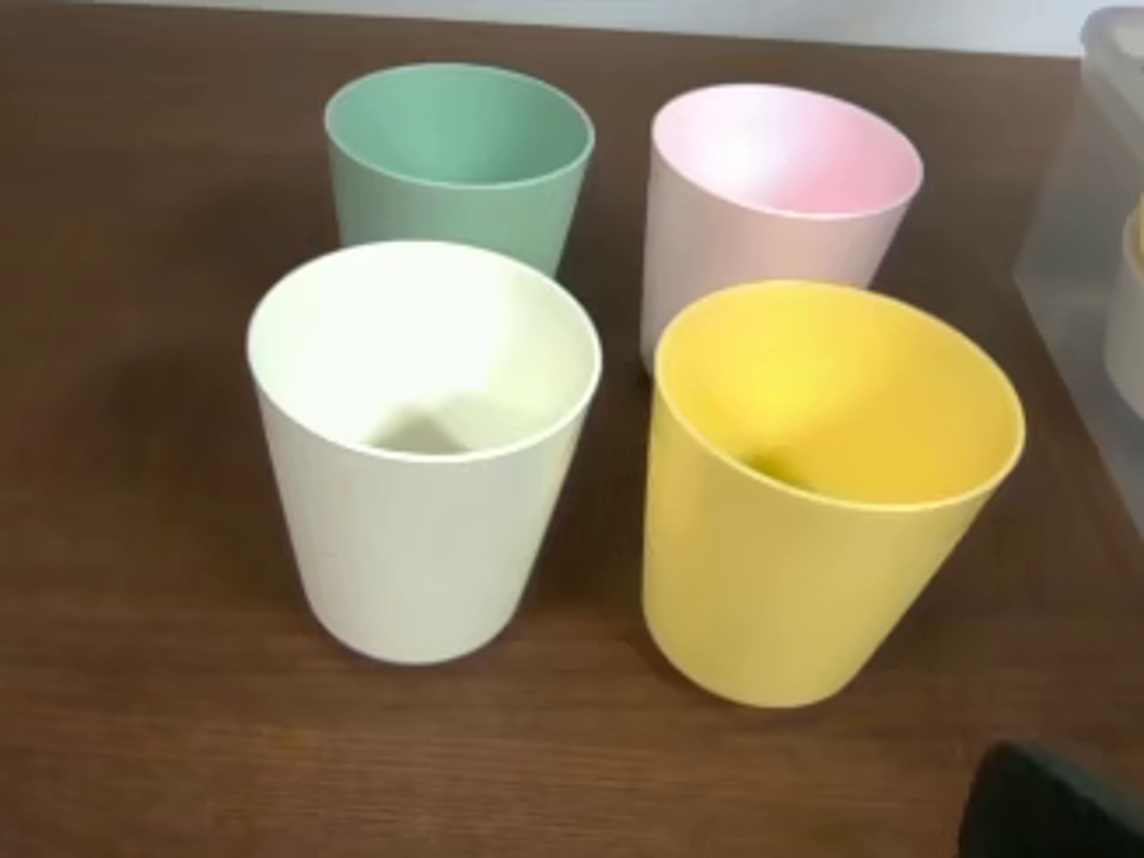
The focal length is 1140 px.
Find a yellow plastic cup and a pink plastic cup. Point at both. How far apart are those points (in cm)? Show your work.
Yellow plastic cup: at (837, 414), depth: about 28.7 cm
Pink plastic cup: at (785, 173), depth: about 36.0 cm
Difference in the image plane: about 7.7 cm
Depth difference = 36.0 - 28.7 = 7.3 cm
Total distance = sqrt(difference in the image plane^2 + depth difference^2) = sqrt(7.7^2 + 7.3^2) = 10.6 cm
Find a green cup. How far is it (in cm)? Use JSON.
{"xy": [456, 138], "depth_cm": 36.6}
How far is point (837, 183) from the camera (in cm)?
35.1
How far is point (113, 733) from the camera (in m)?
0.27
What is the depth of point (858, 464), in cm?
28.8
